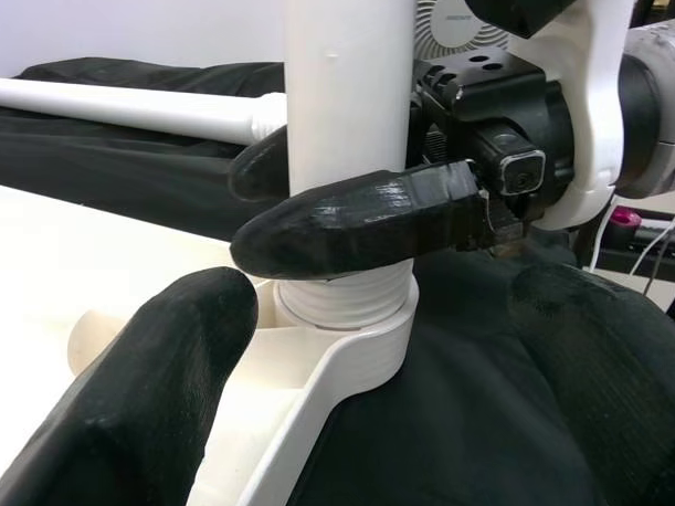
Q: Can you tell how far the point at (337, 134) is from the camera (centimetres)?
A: 12.4 cm
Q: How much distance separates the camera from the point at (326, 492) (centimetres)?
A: 15.8 cm
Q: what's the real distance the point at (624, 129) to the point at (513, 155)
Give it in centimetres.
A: 4.6 cm
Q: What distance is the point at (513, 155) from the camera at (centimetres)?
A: 11.1 cm
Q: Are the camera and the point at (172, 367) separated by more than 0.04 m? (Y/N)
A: Y
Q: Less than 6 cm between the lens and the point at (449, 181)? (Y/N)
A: N
